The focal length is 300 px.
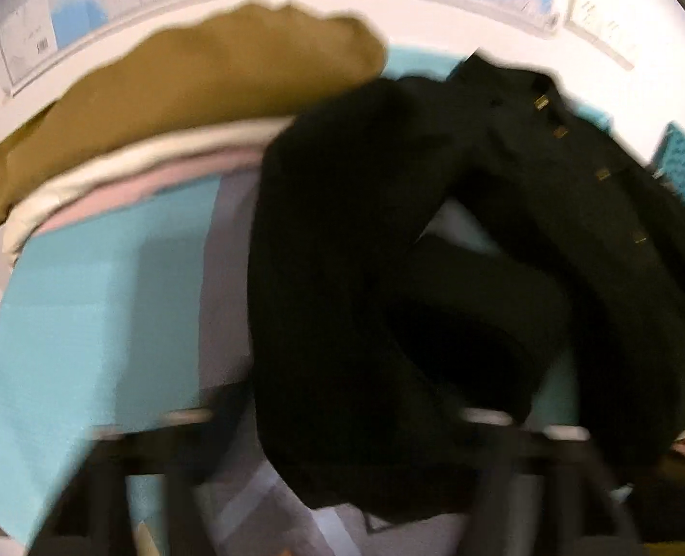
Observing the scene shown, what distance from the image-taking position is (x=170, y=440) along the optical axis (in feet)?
0.20

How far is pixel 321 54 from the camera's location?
0.16 metres

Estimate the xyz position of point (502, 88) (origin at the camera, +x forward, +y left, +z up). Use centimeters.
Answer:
(27.0, -19.4, 23.0)

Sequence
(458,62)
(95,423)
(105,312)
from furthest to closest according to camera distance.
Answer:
(458,62), (105,312), (95,423)

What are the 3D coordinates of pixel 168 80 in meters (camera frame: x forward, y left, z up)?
(0.128, 0.103, 0.121)

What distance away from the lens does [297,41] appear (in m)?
0.16

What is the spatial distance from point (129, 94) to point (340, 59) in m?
0.14

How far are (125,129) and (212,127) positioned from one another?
56 millimetres

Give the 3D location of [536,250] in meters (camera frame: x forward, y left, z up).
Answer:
(0.172, -0.132, 0.019)

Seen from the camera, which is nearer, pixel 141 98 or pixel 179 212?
pixel 141 98

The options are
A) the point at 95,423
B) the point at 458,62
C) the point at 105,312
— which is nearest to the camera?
the point at 95,423

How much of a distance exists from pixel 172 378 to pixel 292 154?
0.13 meters

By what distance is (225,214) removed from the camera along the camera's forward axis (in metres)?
0.18

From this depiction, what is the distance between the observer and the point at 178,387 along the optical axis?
0.13 meters

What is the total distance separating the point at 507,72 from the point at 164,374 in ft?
1.50

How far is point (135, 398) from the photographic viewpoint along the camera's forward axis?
0.12 meters

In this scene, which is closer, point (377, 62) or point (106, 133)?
point (106, 133)

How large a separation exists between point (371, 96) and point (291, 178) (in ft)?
0.27

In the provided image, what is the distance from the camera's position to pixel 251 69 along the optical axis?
0.14 m

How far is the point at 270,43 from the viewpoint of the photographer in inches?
5.87

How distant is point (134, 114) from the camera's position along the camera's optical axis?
0.12 meters

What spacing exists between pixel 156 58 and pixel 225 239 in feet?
0.46
